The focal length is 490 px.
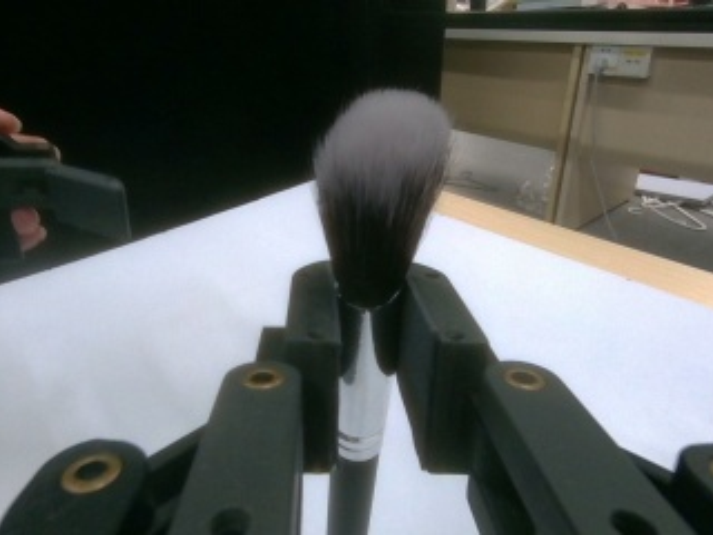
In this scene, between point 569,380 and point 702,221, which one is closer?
point 569,380

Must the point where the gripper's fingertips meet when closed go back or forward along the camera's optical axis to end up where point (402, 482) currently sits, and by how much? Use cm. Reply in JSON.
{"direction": "forward", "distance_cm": 14.2}

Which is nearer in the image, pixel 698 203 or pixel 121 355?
pixel 121 355

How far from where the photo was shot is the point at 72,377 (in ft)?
1.080

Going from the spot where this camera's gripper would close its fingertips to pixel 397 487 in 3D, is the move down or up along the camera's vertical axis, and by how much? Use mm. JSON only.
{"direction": "down", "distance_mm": 107}

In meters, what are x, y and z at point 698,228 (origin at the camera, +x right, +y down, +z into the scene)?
(1.258, -0.145, 1.876)

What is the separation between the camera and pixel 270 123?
1.106 metres

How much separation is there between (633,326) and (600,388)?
7.8cm

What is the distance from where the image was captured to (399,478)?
257mm

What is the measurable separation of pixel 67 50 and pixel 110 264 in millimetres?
433

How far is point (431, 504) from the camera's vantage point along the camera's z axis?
0.244m

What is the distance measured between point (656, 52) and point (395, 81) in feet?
2.289

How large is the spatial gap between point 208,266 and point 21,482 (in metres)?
0.240

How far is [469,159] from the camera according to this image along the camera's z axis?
8.085 ft

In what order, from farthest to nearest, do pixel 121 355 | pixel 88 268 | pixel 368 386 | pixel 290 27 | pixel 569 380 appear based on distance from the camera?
1. pixel 290 27
2. pixel 88 268
3. pixel 121 355
4. pixel 569 380
5. pixel 368 386

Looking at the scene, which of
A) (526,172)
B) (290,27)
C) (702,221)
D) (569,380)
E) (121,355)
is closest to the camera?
(569,380)

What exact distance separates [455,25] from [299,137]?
578 mm

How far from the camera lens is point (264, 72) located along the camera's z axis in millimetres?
1055

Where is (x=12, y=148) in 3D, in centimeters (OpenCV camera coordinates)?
(-15.3, -5.3, 20.3)

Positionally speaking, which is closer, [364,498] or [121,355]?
[364,498]

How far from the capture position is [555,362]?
0.332 meters

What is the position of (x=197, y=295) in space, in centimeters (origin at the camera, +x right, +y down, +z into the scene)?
(-14.0, 2.4, 41.6)

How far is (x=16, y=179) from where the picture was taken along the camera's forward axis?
0.627ft

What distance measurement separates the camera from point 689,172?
144.0cm

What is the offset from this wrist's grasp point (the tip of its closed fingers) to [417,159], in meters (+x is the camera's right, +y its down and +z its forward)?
(0.007, -0.019, -0.055)

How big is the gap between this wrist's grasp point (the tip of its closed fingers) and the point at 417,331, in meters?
0.033

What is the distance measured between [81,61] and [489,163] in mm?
1988
